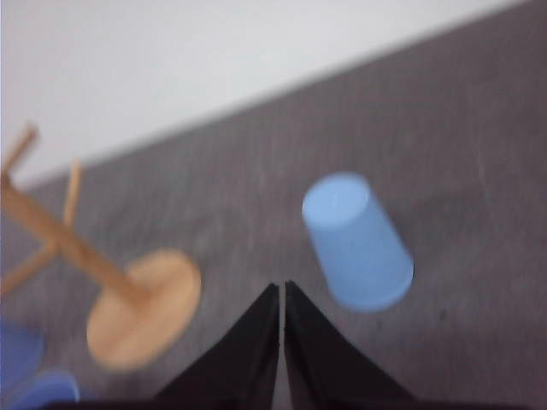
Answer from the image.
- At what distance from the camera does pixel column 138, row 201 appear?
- 66.9 centimetres.
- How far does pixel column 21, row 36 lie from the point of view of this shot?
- 71.4 centimetres.
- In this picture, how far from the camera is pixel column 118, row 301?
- 47.9 centimetres.
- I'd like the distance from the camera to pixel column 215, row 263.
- 48.1 centimetres.
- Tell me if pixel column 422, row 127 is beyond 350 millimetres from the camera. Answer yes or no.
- Yes.
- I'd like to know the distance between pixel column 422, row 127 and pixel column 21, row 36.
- 72.8 centimetres.
